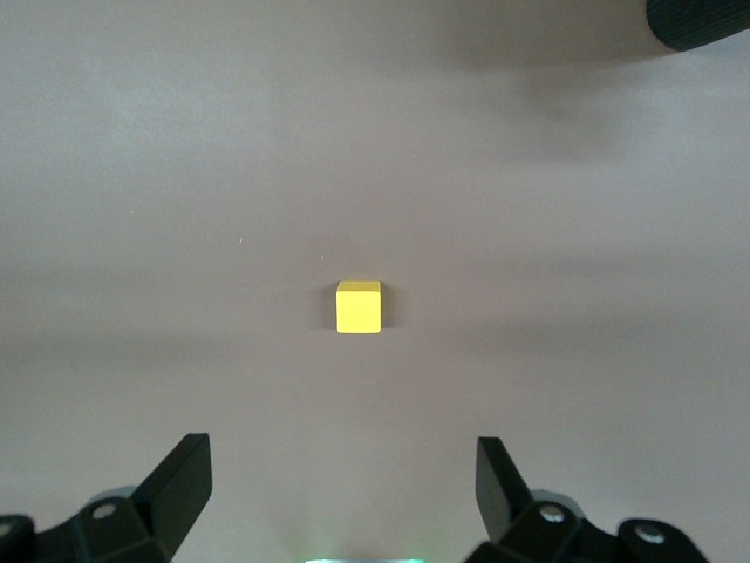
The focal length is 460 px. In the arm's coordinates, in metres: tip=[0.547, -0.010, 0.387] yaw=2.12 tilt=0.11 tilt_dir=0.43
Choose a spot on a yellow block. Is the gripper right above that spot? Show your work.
Yellow block: pixel (359, 306)
Where the gripper would land: (369, 259)
Error right in the picture ≈ -0.012 m
Error up in the picture ≈ -0.042 m
Picture right, in the arm's axes = (cos(yaw), sin(yaw)) = (cos(2.12), sin(2.12)) = (-0.522, 0.853)
Picture up, in the arm's axes = (-sin(yaw), cos(yaw)) = (-0.853, -0.522)
Move = error right × picture right + error up × picture up = -0.012 × (-0.522, 0.853) + (-0.042) × (-0.853, -0.522) = (0.042, 0.012) m
New position = tip + move = (0.547, -0.010) + (0.042, 0.012) = (0.589, 0.002) m
Length of the move = √(0.042² + 0.012²) = 0.044 m
Lined up (within 0.02 m)? 0.044 ≥ 0.02, so no
